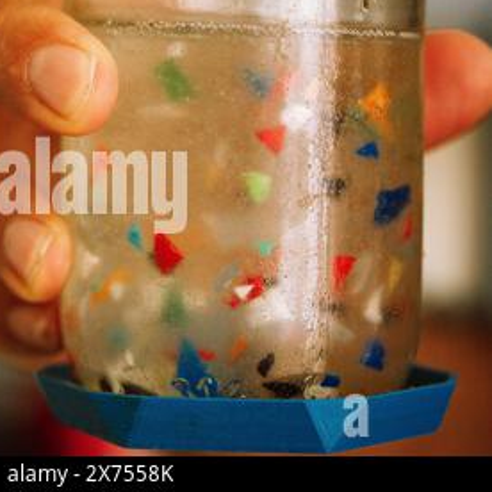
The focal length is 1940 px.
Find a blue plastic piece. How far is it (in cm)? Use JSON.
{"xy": [248, 416], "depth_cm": 33.7}
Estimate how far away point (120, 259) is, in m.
0.363
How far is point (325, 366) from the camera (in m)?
0.353
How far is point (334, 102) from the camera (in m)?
0.353
